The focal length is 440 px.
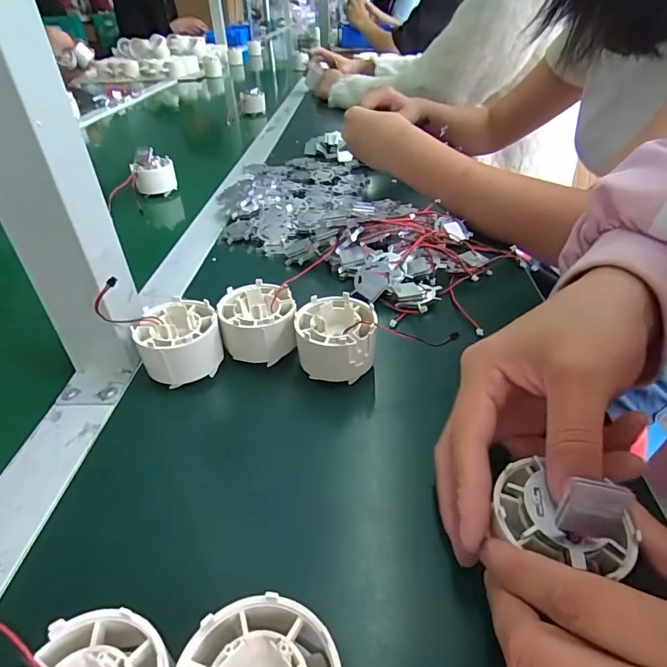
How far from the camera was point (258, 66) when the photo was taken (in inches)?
95.66

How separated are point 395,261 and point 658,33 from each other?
1.020ft

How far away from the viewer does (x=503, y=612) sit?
0.497 feet

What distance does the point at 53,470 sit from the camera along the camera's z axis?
241 millimetres

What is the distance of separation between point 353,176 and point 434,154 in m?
0.19

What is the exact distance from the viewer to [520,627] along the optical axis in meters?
0.14

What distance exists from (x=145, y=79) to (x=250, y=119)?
2.834 feet

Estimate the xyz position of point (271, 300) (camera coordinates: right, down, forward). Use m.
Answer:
(-0.043, -0.023, 0.309)

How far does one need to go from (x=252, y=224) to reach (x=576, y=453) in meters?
0.39

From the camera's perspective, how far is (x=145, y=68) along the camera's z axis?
165.2cm

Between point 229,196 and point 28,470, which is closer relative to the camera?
point 28,470

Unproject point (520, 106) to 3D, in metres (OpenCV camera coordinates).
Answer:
(0.288, -0.350, 0.685)

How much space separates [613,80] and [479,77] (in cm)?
33.4

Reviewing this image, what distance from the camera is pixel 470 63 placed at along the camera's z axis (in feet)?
2.52

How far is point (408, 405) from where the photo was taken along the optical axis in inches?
12.77

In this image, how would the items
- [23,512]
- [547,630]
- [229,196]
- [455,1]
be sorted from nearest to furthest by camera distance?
[547,630]
[23,512]
[229,196]
[455,1]

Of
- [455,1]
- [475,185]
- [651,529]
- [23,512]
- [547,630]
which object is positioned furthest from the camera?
[455,1]

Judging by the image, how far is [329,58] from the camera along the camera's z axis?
1.16m

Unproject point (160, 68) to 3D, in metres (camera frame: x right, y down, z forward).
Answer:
(-0.634, -0.974, 1.628)

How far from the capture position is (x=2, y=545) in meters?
0.21

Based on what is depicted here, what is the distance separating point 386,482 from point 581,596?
0.560 feet

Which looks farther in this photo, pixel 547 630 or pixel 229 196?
pixel 229 196

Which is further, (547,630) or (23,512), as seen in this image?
(23,512)
